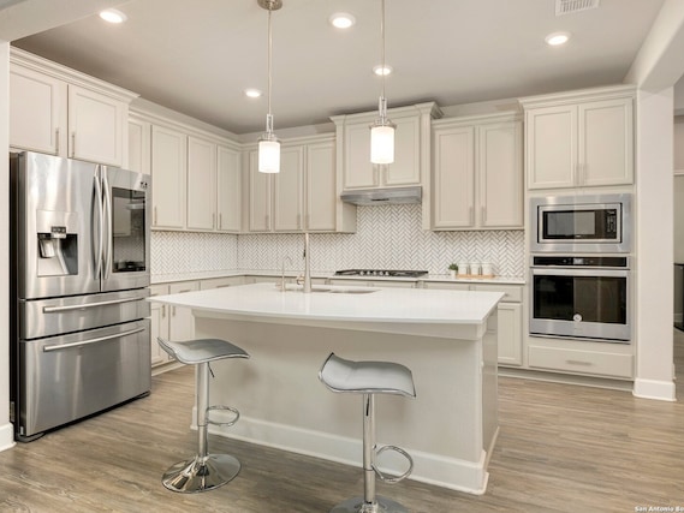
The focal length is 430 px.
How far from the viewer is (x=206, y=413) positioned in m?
2.30

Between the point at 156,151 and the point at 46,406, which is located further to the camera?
the point at 156,151

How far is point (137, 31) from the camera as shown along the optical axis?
3.05 metres

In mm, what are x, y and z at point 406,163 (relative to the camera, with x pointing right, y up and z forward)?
(674, 957, 4425)

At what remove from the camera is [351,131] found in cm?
467

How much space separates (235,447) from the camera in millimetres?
2606

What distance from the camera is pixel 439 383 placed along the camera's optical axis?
7.15ft

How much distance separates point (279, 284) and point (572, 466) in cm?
220

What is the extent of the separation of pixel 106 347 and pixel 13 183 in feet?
4.08

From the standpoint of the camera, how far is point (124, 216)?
3.29 meters

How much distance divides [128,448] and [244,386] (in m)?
0.76

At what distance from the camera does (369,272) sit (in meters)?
4.79

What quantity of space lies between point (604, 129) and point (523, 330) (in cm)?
186

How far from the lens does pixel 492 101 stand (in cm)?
446

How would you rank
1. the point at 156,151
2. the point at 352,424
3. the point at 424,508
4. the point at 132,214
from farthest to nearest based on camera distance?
the point at 156,151 → the point at 132,214 → the point at 352,424 → the point at 424,508

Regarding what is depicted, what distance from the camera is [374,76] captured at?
381 centimetres

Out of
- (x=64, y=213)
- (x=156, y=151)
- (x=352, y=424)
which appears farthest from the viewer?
(x=156, y=151)

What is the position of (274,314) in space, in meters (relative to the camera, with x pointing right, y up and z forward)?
(-0.31, -0.27, 2.01)

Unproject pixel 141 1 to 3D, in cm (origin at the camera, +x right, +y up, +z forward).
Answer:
(-124, 157, 268)

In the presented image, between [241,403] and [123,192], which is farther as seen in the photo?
[123,192]

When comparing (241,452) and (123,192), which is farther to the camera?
(123,192)

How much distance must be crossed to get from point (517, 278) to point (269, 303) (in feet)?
9.35

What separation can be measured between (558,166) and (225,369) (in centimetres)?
321
